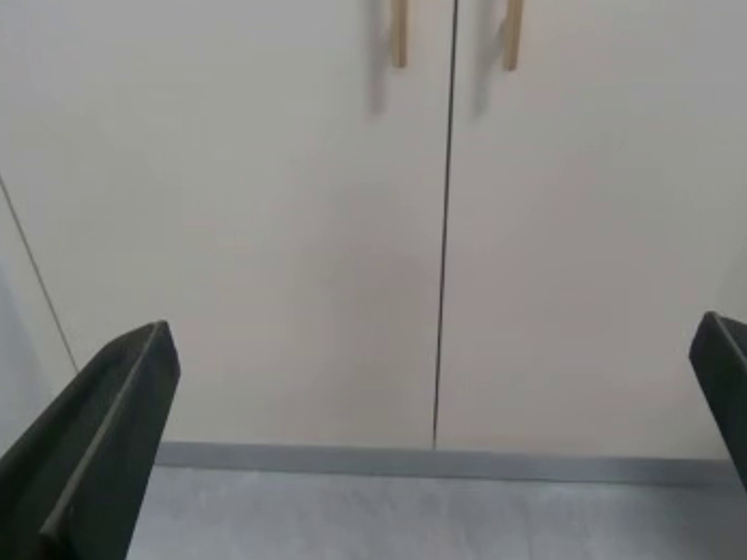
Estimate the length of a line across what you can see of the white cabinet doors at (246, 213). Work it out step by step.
Real size ≈ 40.8 cm
Opposite edges: (18, 213), (441, 213)
Size in pixels = 441 − 18 = 423 px
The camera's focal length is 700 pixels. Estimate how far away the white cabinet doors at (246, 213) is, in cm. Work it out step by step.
Distance from the camera = focal length × real size / size in pixels = 700 × 40.8 / 423 = 67.5 cm
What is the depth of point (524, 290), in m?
0.711
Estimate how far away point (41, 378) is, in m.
0.808
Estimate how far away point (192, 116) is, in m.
0.601
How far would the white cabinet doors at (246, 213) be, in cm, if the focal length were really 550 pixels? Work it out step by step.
Distance from the camera = focal length × real size / size in pixels = 550 × 40.8 / 423 = 53.0 cm
